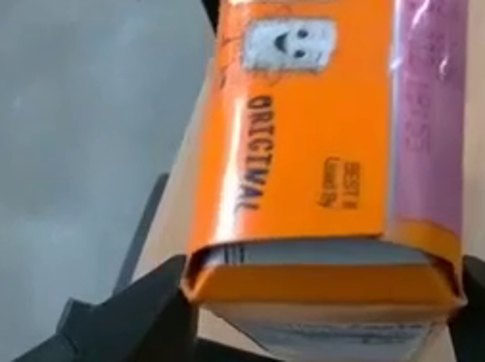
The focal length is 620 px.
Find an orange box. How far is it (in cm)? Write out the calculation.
Pixel: (323, 269)
Edges: (205, 125), (461, 130)
Size in the image = √((461 - 205)² + (130 - 125)²) = 256 px
Actual size ≈ 3.4 cm
Distance from the camera = focal length × actual size / size in the image = 620 × 3.4 / 256 = 8.2 cm
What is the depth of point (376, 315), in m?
0.091
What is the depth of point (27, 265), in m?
1.354
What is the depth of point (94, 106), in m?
1.477
